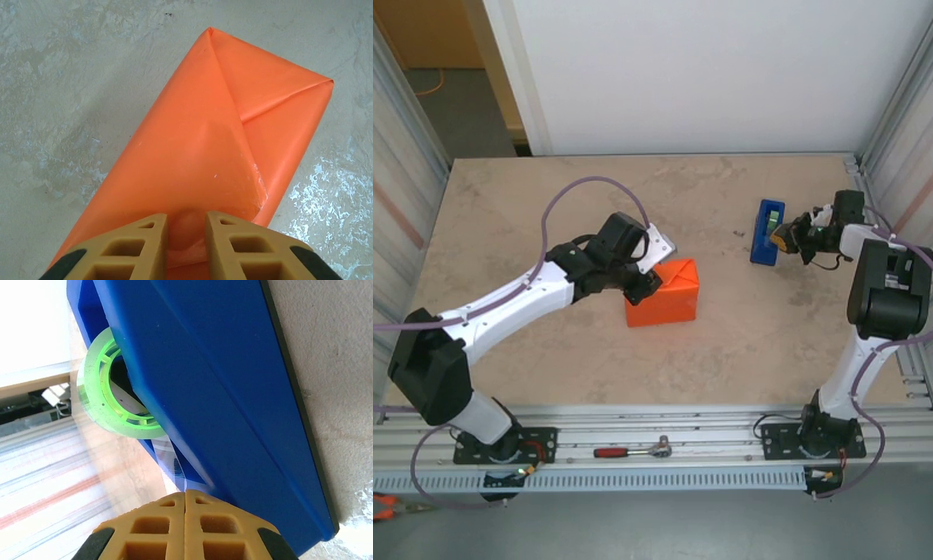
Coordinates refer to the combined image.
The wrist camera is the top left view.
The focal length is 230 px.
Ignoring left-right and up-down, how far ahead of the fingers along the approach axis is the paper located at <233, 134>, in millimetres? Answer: approximately 15 millimetres
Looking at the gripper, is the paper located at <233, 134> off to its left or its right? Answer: right
